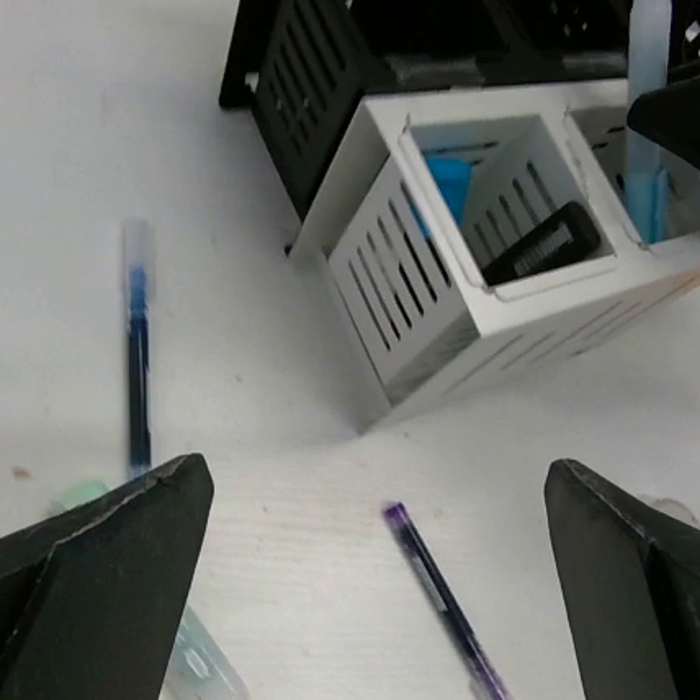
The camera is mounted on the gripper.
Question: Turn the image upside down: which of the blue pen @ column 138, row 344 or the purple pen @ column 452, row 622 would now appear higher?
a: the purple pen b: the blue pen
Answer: a

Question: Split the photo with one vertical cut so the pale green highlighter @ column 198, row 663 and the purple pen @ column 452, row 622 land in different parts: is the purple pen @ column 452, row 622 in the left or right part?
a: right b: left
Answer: a

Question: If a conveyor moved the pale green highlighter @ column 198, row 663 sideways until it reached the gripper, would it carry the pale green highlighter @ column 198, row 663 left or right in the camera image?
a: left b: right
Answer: b

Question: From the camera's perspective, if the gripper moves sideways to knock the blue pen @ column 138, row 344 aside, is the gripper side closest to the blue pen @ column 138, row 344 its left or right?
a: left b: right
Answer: a

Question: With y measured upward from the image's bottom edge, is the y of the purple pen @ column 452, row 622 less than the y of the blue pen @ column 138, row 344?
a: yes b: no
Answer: a

